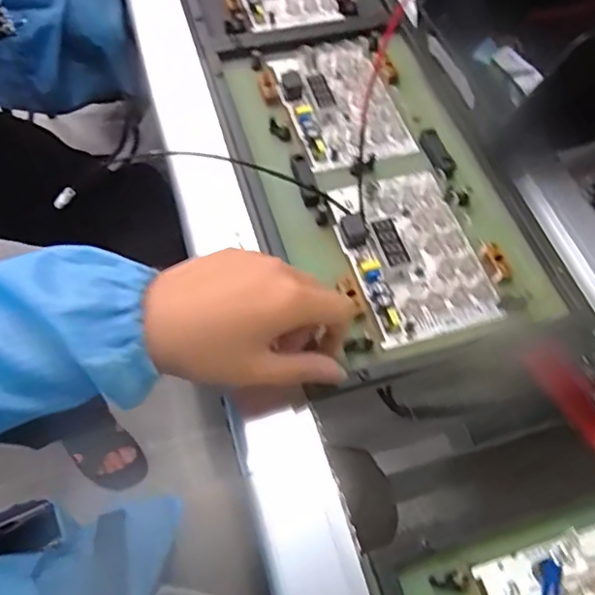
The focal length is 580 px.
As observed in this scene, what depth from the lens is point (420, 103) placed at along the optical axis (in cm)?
49.3

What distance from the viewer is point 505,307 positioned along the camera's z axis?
1.301ft

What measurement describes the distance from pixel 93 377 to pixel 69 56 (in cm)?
82.4

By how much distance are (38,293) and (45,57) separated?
0.798 meters

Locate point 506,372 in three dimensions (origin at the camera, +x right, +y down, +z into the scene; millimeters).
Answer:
(268, 96, 742)

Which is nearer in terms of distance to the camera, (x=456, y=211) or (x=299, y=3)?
(x=456, y=211)

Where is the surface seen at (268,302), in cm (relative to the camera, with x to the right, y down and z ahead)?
(-1.5, 0.3, 30.3)

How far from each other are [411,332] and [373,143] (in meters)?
0.169

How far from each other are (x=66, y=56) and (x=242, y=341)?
82.4 cm

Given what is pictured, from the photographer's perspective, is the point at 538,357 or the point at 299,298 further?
the point at 538,357

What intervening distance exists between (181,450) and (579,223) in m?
0.860

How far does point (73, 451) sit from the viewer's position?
40.36 inches

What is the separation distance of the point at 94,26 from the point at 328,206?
0.683 metres

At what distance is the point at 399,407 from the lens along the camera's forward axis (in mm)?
774

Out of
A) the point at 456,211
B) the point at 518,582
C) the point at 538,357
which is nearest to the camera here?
the point at 518,582

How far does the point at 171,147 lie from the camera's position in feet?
3.576

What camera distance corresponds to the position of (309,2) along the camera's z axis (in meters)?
0.568

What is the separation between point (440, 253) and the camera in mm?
411

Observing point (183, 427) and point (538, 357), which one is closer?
point (538, 357)

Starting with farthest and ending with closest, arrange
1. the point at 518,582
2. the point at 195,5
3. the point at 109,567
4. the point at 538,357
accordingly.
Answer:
the point at 538,357, the point at 195,5, the point at 109,567, the point at 518,582

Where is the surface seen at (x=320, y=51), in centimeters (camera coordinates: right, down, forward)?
(2.0, -21.7, 51.1)

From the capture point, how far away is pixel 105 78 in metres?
0.972

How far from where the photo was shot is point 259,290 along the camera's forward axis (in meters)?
0.305
